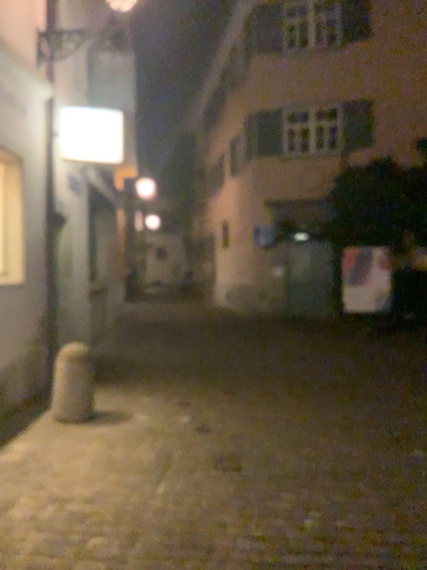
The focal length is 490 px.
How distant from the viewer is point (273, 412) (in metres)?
4.99

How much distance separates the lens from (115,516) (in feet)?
9.33

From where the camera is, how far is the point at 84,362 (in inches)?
180

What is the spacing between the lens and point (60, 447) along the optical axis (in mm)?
3814

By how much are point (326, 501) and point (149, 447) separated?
1.46m

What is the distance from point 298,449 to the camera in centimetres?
400

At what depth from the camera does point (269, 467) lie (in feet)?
11.9

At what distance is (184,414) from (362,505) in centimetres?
209

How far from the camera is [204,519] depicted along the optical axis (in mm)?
2854

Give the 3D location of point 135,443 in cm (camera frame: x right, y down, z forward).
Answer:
(-63, 134, 398)

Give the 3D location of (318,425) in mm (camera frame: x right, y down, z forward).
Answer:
(1002, 1391, 4641)

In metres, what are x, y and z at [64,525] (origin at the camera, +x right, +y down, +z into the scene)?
(-0.83, 1.38, 2.74)

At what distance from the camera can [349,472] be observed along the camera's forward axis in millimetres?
3615

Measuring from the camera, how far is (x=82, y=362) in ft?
15.0
